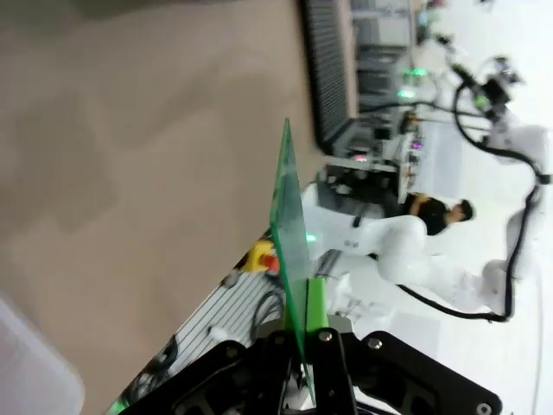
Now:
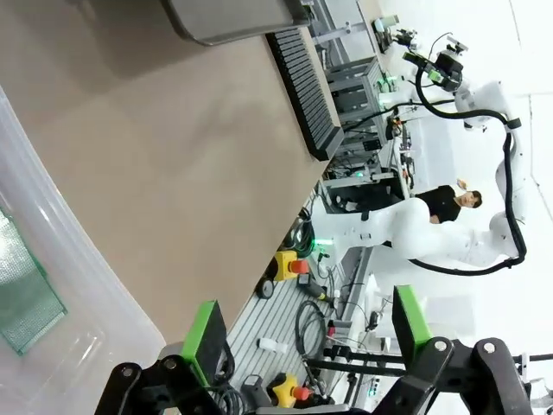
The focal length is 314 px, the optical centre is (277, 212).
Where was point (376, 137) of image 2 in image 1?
[387, 127]
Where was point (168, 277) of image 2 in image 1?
[105, 281]
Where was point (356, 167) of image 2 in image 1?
[359, 150]
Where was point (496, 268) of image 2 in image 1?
[475, 316]
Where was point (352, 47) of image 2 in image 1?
[387, 30]
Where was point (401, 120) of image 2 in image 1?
[417, 117]
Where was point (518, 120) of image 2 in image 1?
[550, 176]
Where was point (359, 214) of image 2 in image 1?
[351, 217]
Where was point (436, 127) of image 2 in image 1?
[452, 135]
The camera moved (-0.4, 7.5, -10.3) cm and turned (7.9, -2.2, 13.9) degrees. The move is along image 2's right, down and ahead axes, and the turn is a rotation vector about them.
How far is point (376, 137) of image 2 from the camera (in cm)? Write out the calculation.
Match in image 1: (387, 127)
Lens distortion: too large to triangulate
Depth by eye ≈ 252.8 cm
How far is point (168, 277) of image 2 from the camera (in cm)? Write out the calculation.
Match in image 1: (105, 281)
Lens distortion: too large to triangulate
Depth by eye ≈ 41.1 cm
